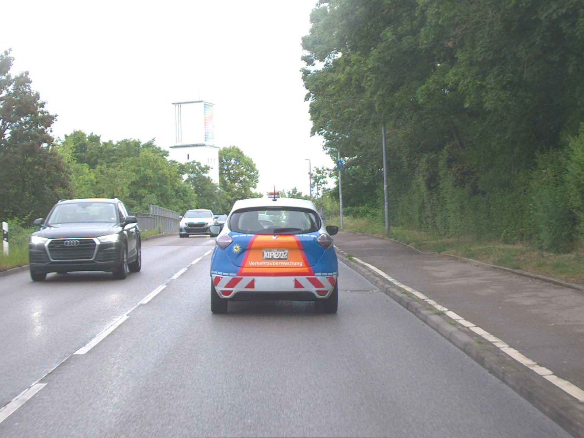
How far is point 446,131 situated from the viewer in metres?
48.3

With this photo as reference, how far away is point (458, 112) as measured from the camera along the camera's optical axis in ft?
131

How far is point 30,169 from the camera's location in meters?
40.2

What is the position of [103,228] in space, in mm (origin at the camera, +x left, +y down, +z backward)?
(3806, 184, -25252)

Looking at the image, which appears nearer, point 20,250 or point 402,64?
point 20,250

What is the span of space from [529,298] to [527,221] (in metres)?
14.7

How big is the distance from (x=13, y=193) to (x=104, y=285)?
57.5ft

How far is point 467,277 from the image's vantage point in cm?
2248

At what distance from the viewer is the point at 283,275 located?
15.6m

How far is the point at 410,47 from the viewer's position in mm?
34380

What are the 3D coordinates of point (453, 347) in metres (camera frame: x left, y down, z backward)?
(-1.66, 1.32, -12.92)

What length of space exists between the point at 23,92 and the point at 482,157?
15.3 m

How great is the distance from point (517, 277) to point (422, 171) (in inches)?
1095

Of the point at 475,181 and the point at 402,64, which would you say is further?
the point at 475,181

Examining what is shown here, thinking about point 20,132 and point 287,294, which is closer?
point 287,294

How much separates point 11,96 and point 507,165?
15.9 metres

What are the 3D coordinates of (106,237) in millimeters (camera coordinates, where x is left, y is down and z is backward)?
(3715, 357, -24971)

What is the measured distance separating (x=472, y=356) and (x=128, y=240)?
14.2 m

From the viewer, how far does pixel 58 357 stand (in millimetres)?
12207

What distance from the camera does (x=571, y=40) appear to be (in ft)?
82.8

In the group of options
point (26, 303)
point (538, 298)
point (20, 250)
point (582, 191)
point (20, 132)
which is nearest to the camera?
point (538, 298)

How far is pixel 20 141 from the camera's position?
3974 centimetres

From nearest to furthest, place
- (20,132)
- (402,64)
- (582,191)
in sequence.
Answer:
(582,191), (402,64), (20,132)
